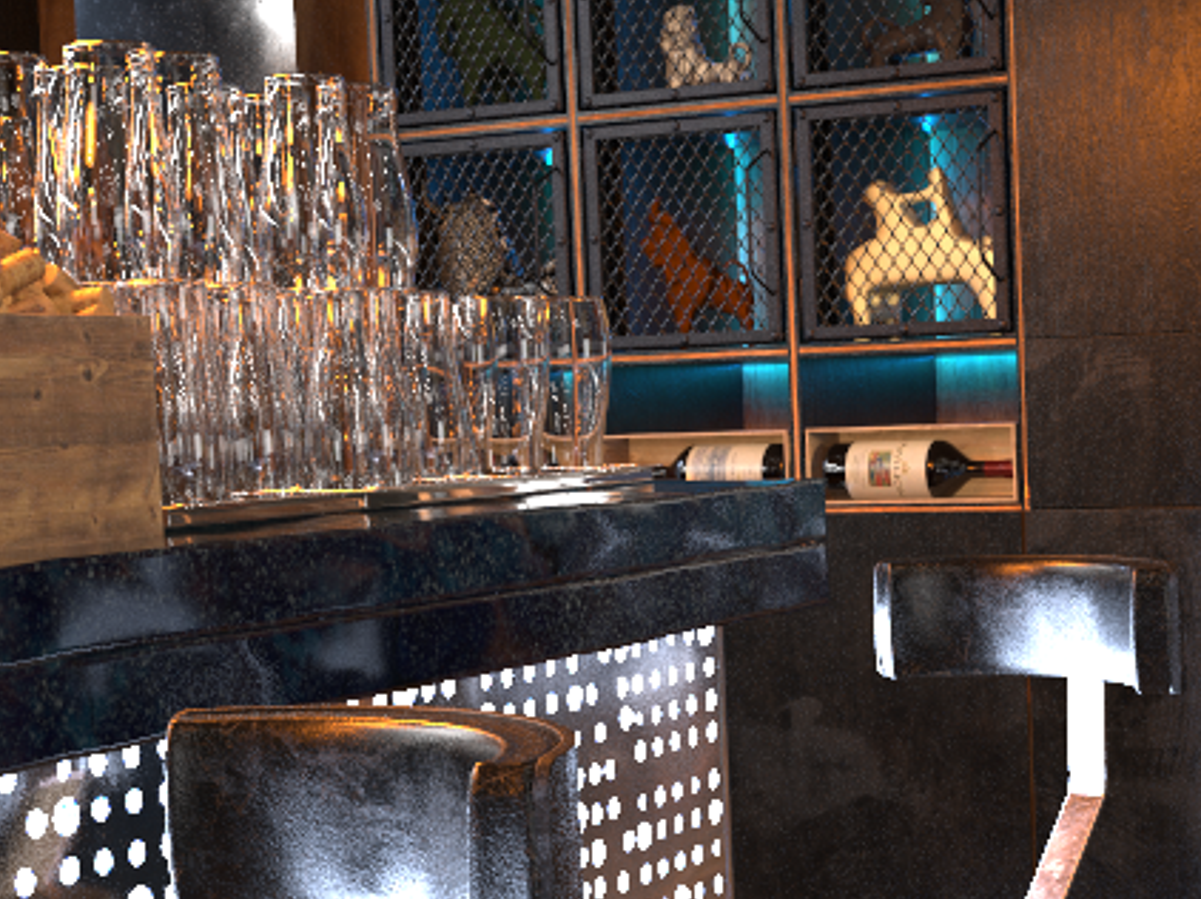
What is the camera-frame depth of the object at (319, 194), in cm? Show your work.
Edge pixels: (309, 75), (313, 288)
Real size across the line of sight ≈ 20.9 cm
Apparent size = √((313 - 309)² + (288 - 75)²) = 213 px
Focal length ≈ 2520 px
Distance = focal length × real size / apparent size = 2520 × 20.9 / 213 = 247.3 cm
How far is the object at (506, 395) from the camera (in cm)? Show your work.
Edge pixels: (500, 293), (510, 474)
Real size across the line of sight ≈ 19.7 cm
Apparent size = √((510 - 500)² + (474 - 293)²) = 181 px
Distance = focal length × real size / apparent size = 2520 × 19.7 / 181 = 274.3 cm
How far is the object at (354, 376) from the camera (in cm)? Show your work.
Edge pixels: (347, 290), (370, 489)
Real size across the line of sight ≈ 19.4 cm
Apparent size = √((370 - 347)² + (489 - 290)²) = 200 px
Distance = focal length × real size / apparent size = 2520 × 19.4 / 200 = 244.4 cm
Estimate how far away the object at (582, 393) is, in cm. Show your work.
Edge pixels: (579, 297), (574, 469)
Real size across the line of sight ≈ 19.3 cm
Apparent size = √((579 - 574)² + (469 - 297)²) = 172 px
Distance = focal length × real size / apparent size = 2520 × 19.3 / 172 = 282.8 cm
